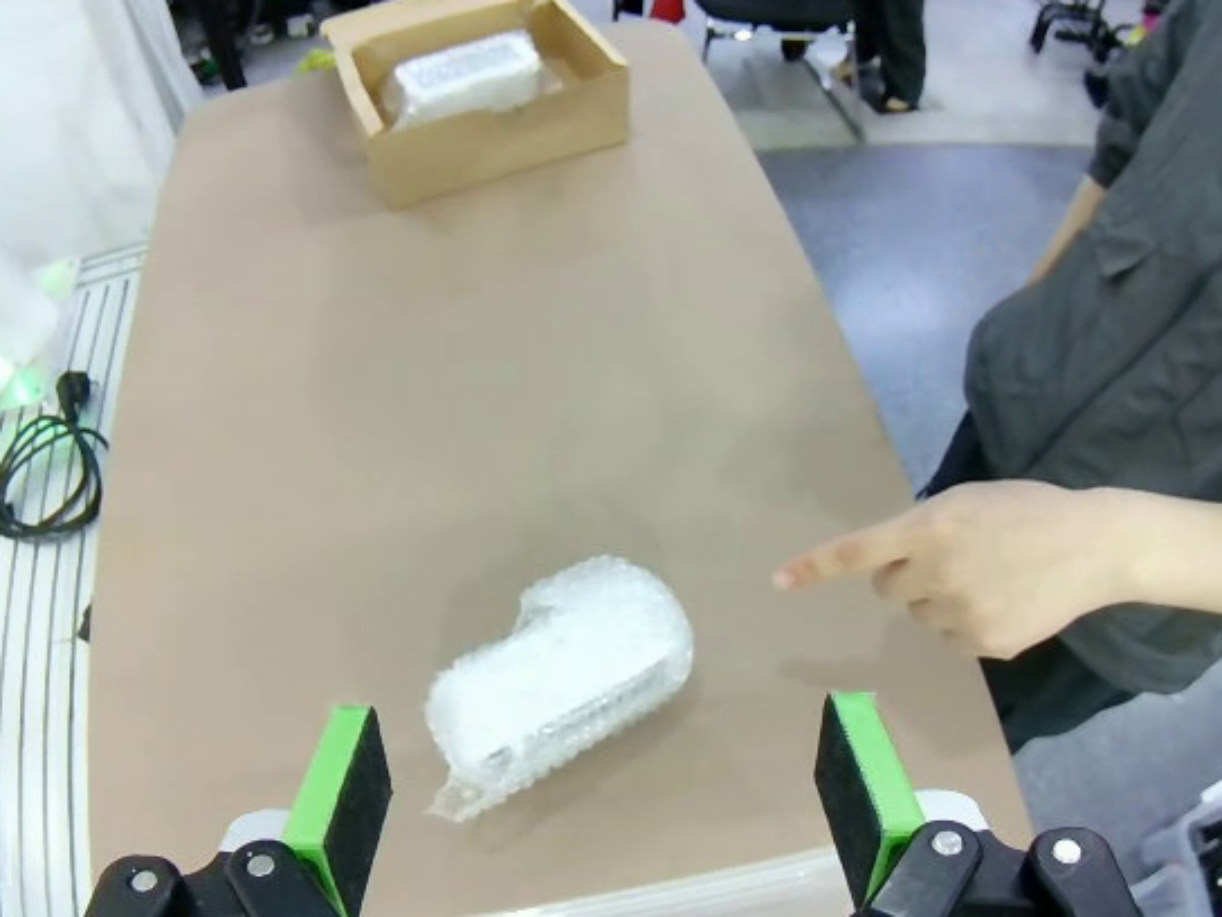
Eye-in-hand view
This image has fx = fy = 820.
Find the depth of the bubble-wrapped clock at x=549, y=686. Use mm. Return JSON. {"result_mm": 408}
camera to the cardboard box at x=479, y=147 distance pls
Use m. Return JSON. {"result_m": 0.689}
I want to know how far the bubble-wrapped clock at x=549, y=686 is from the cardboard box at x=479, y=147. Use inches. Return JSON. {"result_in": 19.7}
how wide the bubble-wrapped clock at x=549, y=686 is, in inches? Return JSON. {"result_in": 2.9}
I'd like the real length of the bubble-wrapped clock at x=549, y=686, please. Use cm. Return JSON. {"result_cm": 14.7}
